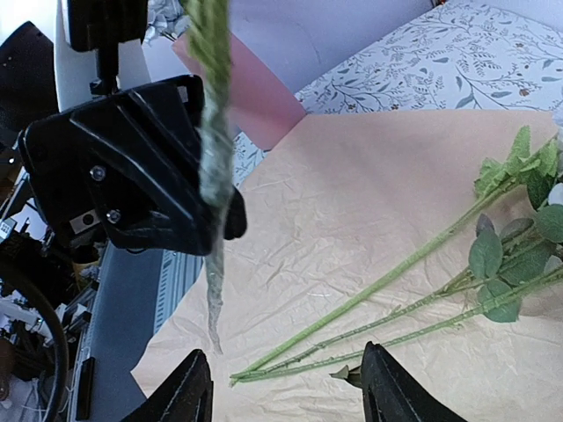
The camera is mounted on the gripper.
Operator: Is the wrapping paper at pixel <354, 189> farther from the camera or closer to it than the green leaf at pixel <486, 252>?
Robot: farther
Operator: Horizontally speaking, does the green leaf need to move left or right to be in the middle of the image?
Robot: left
Operator: Is the green leaf found to the left or right of the wrapping paper at pixel <354, 189> in this wrist-cam image?
Robot: right
